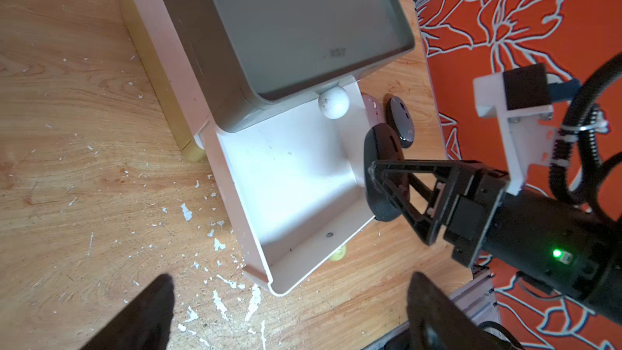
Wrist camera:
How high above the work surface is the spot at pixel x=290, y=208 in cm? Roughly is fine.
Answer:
7 centimeters
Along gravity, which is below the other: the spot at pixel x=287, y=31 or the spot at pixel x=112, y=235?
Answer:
the spot at pixel x=112, y=235
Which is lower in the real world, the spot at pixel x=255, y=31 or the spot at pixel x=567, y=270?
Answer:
the spot at pixel x=255, y=31
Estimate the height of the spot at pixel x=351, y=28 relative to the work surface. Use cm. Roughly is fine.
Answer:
21 centimeters
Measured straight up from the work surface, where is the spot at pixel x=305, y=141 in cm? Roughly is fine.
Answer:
8 centimeters
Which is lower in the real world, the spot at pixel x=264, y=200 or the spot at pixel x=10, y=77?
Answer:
the spot at pixel x=10, y=77
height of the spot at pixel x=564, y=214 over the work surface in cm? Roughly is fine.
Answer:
29 centimeters
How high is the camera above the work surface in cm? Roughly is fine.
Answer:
35 centimeters
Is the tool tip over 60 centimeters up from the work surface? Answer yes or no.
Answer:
no
